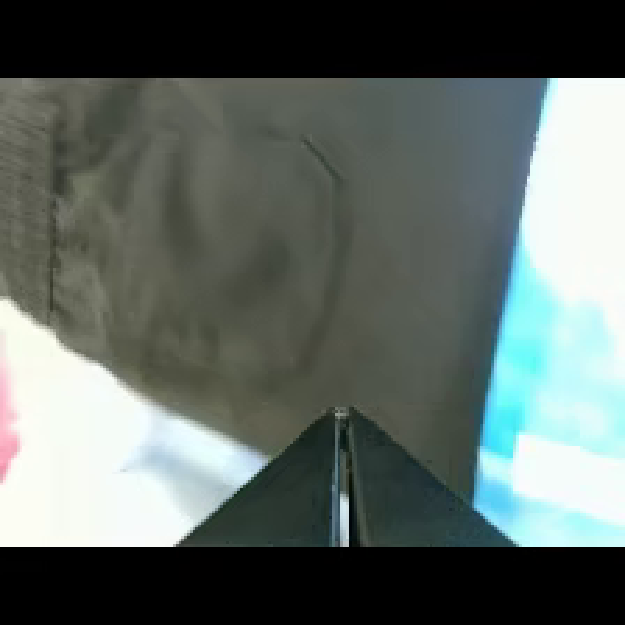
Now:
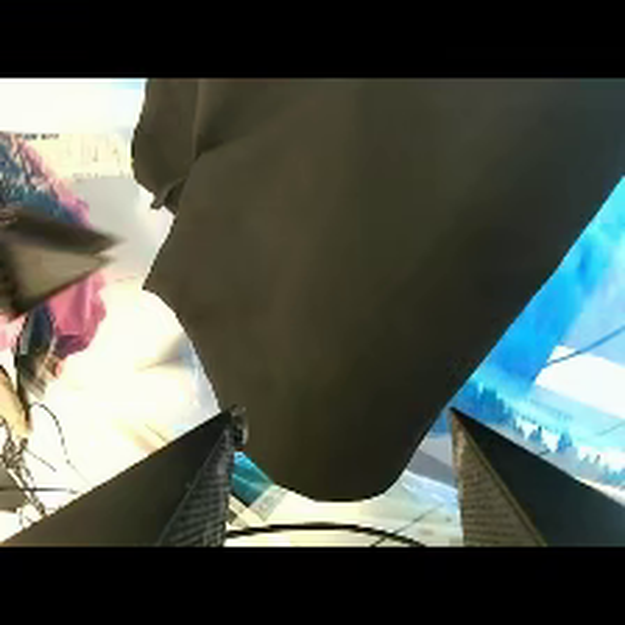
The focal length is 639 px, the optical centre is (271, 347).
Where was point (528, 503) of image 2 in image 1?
on the gripper
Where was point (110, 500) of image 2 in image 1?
on the gripper
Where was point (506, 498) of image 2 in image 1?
on the gripper
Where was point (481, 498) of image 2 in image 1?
on the gripper
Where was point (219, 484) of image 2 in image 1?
on the gripper
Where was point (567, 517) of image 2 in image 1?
on the gripper
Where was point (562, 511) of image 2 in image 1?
on the gripper
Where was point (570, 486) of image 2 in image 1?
on the gripper
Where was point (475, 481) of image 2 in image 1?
on the gripper
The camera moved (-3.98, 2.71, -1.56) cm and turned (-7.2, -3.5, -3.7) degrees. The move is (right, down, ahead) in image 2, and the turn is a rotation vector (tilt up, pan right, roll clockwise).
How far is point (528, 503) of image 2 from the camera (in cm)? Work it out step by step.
Match in image 1: it moves with the camera, so can't triangulate
Depth ≈ 11.5 cm
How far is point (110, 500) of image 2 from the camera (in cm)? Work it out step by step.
Match in image 1: it moves with the camera, so can't triangulate
Depth ≈ 11.5 cm
